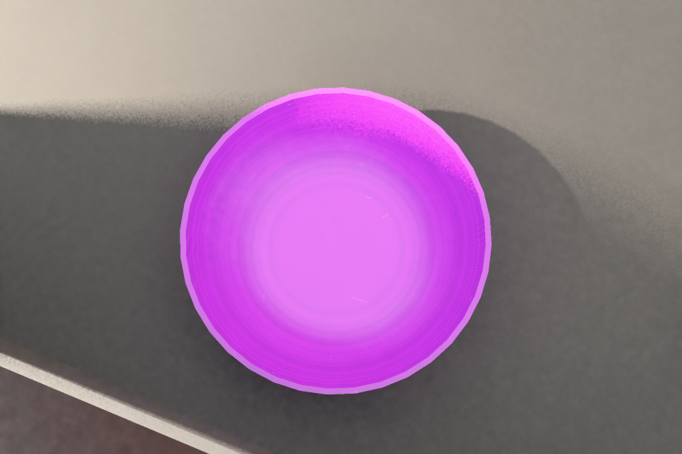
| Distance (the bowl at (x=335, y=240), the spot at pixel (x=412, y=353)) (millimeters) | 79 |
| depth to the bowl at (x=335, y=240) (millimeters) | 656 |
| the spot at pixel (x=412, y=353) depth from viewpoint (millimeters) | 620 |
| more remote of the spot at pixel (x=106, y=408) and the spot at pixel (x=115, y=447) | spot at pixel (x=115, y=447) |
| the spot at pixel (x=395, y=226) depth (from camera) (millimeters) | 657 |
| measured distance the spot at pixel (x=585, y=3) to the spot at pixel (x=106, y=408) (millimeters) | 371 |
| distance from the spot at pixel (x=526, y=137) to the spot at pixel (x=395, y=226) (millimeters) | 90 |
